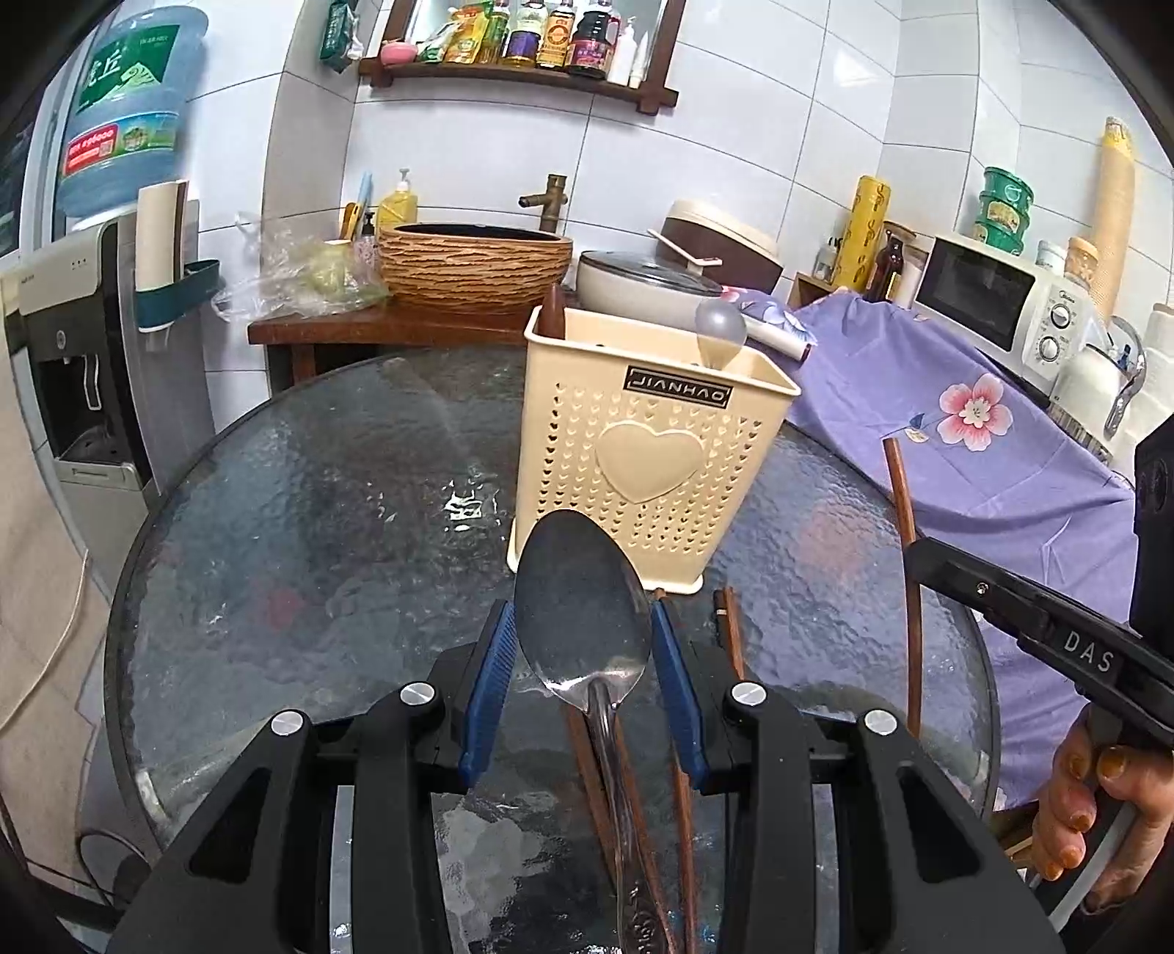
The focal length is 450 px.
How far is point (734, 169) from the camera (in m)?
0.922
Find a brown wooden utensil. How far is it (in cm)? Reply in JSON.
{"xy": [551, 312], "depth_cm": 23.9}
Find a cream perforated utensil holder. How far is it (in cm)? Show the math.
Location: (646, 448)
Edges: (521, 436), (757, 469)
Apparent size = sqrt((757 - 521)**2 + (469 - 436)**2) = 238 px
Actual size ~ 12.9 cm
Depth = focal length * actual size / apparent size = 450 * 12.9 / 238 = 24.4 cm
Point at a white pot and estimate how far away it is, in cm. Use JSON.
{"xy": [646, 282], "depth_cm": 69.0}
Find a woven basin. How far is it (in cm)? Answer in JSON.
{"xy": [473, 265], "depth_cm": 64.4}
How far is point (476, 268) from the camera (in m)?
0.650
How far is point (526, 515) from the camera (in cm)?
25.9
